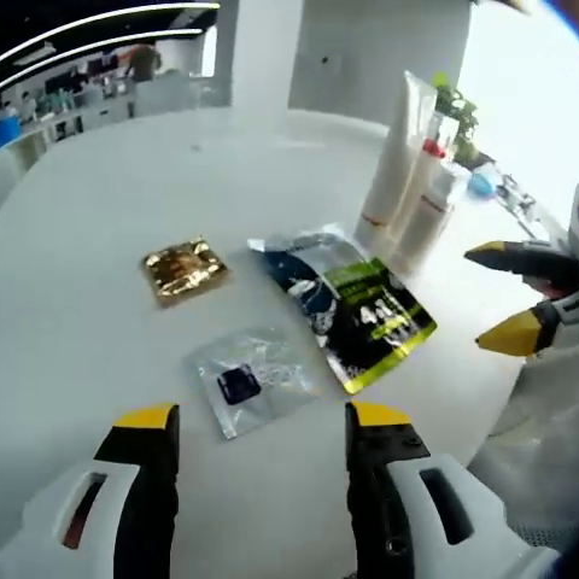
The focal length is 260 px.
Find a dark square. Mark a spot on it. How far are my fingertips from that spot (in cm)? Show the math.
Where the fingertips would meet: pixel (248, 395), depth ≈ 12.4 cm
Dark square: pixel (246, 380), depth ≈ 15.4 cm
Ahead = object depth - fingertip depth = 15.4 - 12.4 = 3.0 cm
Right of the fingertips ≈ -0.1 cm
Down from the fingertips ≈ 0.2 cm
Total distance = sqrt(ahead^2 + right^2 + down^2) = sqrt(3.0^2 + (-0.1)^2 + 0.2^2) = 3.0 cm
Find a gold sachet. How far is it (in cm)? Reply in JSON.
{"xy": [185, 268], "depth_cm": 21.2}
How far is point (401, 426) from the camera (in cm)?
8.0
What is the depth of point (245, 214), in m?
0.28
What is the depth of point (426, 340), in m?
0.18
